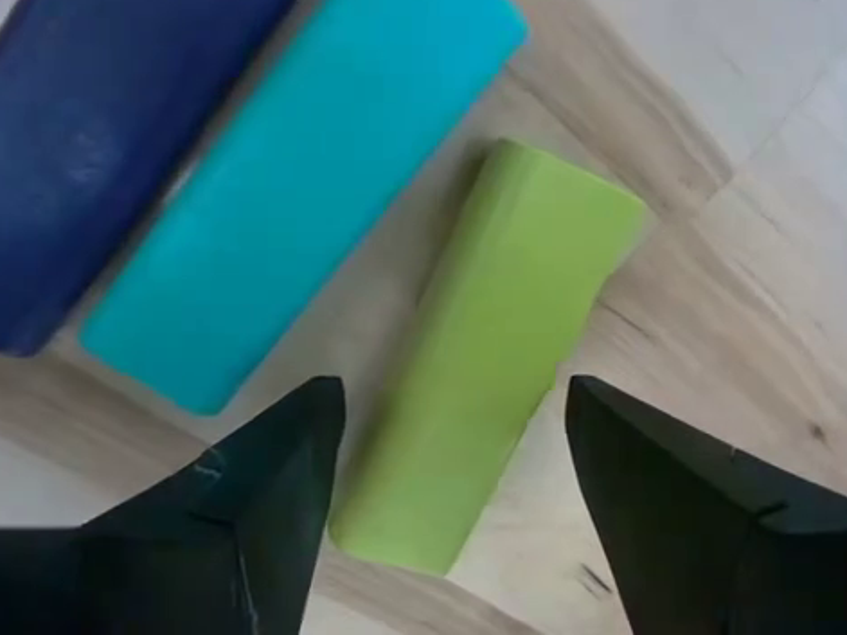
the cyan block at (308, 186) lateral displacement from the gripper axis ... left 25 millimetres
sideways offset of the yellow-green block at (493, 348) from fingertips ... right 3 millimetres
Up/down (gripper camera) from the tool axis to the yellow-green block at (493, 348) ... up
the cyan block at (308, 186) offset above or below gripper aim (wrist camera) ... up 43 millimetres
